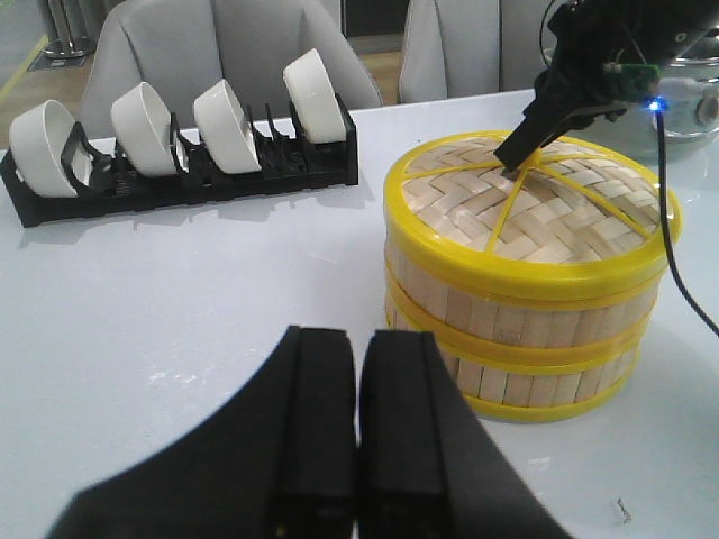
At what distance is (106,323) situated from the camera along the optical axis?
0.52 metres

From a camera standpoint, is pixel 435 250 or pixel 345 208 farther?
pixel 345 208

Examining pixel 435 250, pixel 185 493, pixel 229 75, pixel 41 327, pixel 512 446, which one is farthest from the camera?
pixel 229 75

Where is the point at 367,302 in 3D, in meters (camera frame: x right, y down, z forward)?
(0.007, 0.057, 0.538)

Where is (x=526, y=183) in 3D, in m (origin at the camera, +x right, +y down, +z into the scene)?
(0.121, -0.045, 0.404)

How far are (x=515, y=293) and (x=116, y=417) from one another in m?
0.32

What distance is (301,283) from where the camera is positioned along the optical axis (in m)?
0.56

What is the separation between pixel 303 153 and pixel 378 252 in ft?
0.66

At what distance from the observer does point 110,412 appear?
43.9 cm

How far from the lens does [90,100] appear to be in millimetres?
838

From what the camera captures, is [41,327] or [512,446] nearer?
[512,446]

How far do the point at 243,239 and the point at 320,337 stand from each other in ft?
1.74

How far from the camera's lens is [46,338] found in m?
0.50

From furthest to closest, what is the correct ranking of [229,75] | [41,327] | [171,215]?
[229,75]
[171,215]
[41,327]

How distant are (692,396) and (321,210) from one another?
418mm

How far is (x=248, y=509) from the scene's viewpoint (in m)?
0.06

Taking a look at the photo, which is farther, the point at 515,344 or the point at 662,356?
the point at 662,356

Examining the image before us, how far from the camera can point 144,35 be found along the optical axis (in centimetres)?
90.2

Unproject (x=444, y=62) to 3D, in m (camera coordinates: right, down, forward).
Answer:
(0.159, -0.346, 1.049)

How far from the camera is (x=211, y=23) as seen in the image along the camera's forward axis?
0.96m

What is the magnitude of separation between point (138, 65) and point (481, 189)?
717 millimetres

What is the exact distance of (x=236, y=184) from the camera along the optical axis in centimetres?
67.9

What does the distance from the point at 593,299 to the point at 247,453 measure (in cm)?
32.8
